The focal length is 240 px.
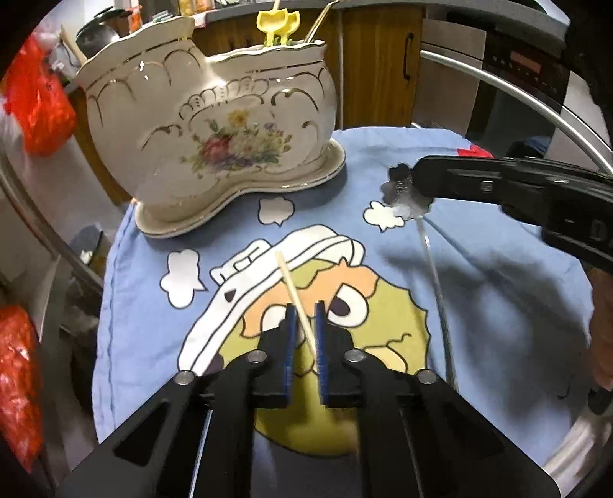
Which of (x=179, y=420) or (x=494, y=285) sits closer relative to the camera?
(x=179, y=420)

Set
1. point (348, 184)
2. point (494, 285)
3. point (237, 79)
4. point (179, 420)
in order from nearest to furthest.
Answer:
1. point (179, 420)
2. point (237, 79)
3. point (494, 285)
4. point (348, 184)

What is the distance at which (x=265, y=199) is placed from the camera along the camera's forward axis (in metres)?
0.181

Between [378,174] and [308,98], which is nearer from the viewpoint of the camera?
[308,98]

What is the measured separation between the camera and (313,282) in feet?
0.463

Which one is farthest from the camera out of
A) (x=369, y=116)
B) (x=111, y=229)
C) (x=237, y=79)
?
(x=111, y=229)

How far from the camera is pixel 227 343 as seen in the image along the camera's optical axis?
12.0cm

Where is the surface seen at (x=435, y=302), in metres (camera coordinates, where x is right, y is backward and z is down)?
(0.079, -0.127, 0.030)

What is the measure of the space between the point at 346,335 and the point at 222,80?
0.494ft

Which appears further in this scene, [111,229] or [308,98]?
[111,229]

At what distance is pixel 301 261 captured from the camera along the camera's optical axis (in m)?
0.151

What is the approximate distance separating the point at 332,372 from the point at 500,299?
0.436 feet

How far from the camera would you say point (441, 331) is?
0.379 ft

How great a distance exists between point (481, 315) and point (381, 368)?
0.097 meters

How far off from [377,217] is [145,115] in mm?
167

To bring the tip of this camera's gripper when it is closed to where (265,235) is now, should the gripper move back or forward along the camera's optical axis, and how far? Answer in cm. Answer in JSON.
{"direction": "forward", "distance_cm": 3.4}

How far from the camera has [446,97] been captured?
1.296 ft

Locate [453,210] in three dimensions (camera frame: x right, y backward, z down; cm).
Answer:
(12.5, -17.1, -3.7)

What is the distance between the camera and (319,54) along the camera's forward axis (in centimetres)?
10.7

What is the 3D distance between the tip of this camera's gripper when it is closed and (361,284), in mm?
37

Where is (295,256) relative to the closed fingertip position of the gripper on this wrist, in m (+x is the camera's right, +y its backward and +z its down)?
(-0.007, -0.022, -0.033)

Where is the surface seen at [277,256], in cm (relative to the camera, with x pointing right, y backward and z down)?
(-1.9, -15.3, 0.2)

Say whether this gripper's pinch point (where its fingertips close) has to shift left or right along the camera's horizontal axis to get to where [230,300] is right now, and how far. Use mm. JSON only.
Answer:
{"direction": "left", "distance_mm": 46}

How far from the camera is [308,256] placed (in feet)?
0.501

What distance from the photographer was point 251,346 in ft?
0.391

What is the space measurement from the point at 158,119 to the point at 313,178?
112 millimetres

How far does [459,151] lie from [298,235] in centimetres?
23.3
